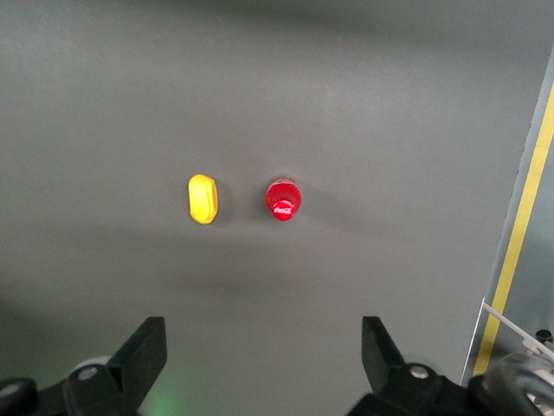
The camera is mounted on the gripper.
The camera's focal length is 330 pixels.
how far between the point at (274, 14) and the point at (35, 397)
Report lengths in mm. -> Straight-line distance, the point at (274, 14) to the point at (35, 397): 569 mm.
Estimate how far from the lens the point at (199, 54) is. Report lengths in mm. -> The distance between the lens and the point at (199, 54) is 536 mm.
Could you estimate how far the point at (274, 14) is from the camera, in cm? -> From the viewpoint of this photo, the point at (274, 14) is 52.8 cm away.
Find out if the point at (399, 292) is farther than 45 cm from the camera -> yep
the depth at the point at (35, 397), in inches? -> The point at (35, 397) has a depth from the camera of 3.7 in.
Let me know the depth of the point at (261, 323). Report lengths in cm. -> The point at (261, 323) has a depth from the camera of 62.1 cm.
